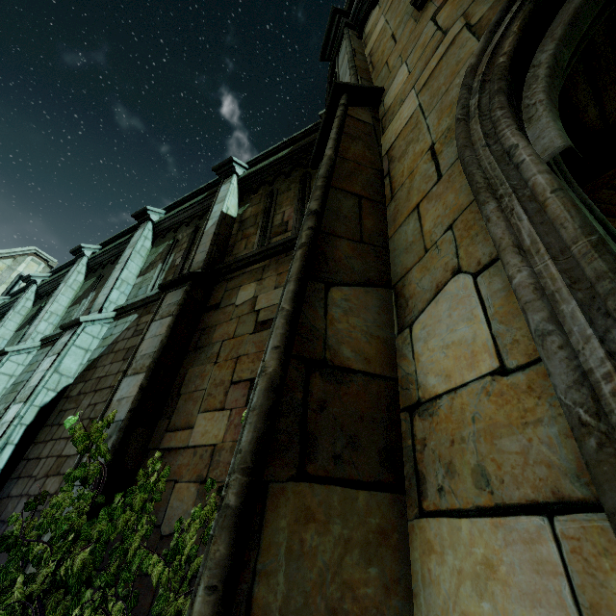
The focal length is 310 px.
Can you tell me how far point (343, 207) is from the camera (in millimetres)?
2391

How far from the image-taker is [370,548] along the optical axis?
116cm

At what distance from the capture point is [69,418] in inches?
157

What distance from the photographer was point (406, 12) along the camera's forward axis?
13.3 ft

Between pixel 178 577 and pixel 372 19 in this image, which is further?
pixel 372 19

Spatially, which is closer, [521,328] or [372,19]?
[521,328]

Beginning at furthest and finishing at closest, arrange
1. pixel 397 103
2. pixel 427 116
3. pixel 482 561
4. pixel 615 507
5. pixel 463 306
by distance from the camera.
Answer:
pixel 397 103 > pixel 427 116 > pixel 463 306 > pixel 482 561 > pixel 615 507

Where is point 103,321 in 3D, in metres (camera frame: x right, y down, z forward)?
(-5.26, 0.36, 7.92)

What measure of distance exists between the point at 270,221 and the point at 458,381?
6.48 m

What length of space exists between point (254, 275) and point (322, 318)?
182 inches

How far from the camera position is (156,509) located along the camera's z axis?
3.71 metres

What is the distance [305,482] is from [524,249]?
1201mm

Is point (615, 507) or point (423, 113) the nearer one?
point (615, 507)

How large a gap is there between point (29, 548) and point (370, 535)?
395cm

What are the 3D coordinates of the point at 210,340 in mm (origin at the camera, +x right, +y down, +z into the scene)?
(-1727, 570, 5445)

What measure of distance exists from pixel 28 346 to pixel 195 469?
9.09 m

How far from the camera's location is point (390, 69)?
4023mm

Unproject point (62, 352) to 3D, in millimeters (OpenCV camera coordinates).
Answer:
(-5536, 1008, 6934)

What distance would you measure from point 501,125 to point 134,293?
9240 millimetres

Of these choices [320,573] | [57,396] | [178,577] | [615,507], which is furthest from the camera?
[57,396]

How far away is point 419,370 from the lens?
4.94ft

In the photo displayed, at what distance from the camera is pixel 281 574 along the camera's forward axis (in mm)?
1036

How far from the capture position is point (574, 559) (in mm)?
748
